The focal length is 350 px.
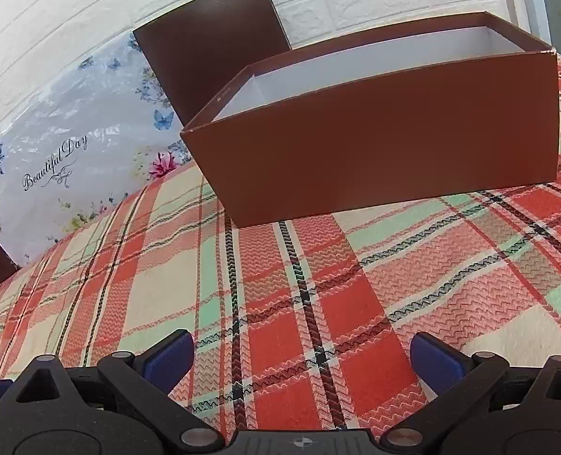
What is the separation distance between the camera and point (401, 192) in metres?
0.249

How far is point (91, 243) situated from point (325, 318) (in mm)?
398

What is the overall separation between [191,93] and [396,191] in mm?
392

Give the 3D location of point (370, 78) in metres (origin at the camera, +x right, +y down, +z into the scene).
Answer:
(0.053, -0.092, 0.195)

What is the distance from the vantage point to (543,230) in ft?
0.542

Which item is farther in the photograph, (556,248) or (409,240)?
(409,240)

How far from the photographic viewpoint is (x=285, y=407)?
157mm

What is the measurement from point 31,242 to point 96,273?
351 mm

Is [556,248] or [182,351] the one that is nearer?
[182,351]

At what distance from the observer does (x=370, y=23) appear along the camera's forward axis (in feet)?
1.673

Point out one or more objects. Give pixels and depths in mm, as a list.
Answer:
- brown box (376,144): 227 mm
- white brick wall (64,13): 417 mm

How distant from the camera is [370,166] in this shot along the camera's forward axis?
24.0 cm

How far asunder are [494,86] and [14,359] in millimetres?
532

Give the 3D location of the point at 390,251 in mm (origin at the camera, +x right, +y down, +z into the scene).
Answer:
(70, 15, 215)

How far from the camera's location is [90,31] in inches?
17.51

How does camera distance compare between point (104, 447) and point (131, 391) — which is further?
point (131, 391)

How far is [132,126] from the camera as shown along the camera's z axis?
51.8cm

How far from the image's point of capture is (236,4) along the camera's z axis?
453mm
